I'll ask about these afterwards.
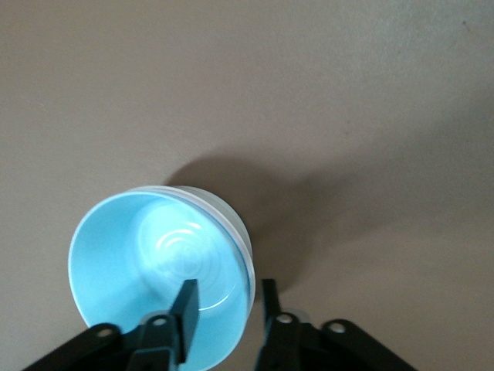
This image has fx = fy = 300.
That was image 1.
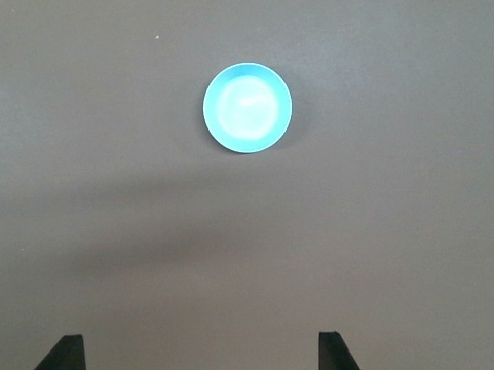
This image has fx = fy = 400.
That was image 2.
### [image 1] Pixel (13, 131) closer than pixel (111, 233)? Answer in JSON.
{"value": false}

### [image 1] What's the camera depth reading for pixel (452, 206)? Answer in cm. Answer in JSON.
{"value_cm": 18.4}

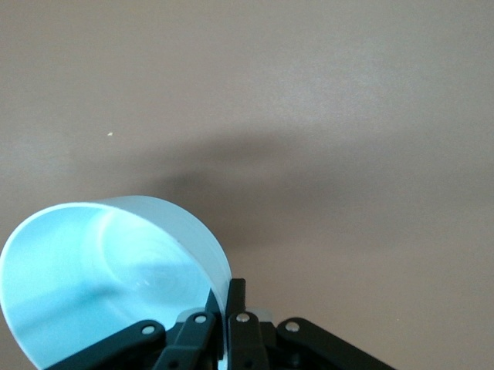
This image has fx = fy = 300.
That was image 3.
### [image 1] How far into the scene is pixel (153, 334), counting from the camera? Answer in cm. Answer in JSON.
{"value_cm": 10.8}

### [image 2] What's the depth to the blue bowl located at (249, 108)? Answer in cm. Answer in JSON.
{"value_cm": 58.1}

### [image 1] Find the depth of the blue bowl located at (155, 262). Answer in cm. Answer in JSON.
{"value_cm": 21.6}

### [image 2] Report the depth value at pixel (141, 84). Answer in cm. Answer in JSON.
{"value_cm": 57.3}

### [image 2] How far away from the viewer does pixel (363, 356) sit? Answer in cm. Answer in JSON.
{"value_cm": 65.5}

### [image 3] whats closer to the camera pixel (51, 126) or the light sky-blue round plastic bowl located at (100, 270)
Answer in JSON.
{"value": "light sky-blue round plastic bowl located at (100, 270)"}

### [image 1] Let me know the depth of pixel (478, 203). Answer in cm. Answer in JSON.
{"value_cm": 18.1}

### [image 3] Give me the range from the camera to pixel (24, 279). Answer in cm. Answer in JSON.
{"value_cm": 14.0}

